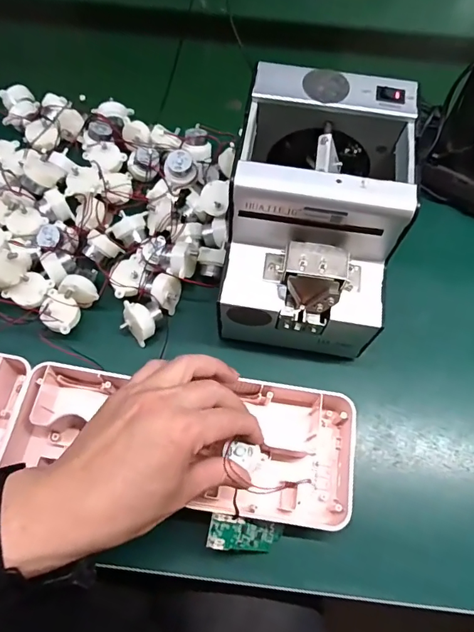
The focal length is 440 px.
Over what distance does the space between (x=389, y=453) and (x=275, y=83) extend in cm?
30.5

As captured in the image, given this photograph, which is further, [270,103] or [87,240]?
[87,240]

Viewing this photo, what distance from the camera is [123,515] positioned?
243mm

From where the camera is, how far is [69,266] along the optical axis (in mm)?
407

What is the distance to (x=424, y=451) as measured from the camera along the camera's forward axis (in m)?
0.369

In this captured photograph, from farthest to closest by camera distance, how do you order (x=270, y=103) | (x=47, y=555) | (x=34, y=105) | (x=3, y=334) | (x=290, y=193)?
(x=34, y=105) > (x=3, y=334) > (x=270, y=103) > (x=290, y=193) > (x=47, y=555)

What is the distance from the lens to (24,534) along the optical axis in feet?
0.757

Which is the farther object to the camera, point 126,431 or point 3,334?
point 3,334

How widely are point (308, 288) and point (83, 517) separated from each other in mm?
210

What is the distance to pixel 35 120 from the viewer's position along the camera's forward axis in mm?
469

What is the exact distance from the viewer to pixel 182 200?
43.6 centimetres

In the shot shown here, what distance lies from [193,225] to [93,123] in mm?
166

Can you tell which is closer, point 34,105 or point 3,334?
point 3,334

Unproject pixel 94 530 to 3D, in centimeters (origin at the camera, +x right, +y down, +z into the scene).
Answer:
(-7.6, 11.5, 23.7)

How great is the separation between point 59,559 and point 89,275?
0.241 meters

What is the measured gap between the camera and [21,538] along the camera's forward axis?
0.230 m

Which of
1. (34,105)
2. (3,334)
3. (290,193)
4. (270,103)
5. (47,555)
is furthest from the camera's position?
(34,105)

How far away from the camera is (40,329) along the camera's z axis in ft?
1.261

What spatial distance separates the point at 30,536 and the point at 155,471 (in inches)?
2.74

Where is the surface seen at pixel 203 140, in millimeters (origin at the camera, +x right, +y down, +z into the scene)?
(-35, -184, 464)

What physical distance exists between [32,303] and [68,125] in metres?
0.207

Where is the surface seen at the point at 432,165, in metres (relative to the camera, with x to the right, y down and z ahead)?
(0.202, -0.155, 0.457)

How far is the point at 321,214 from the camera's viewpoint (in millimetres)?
304
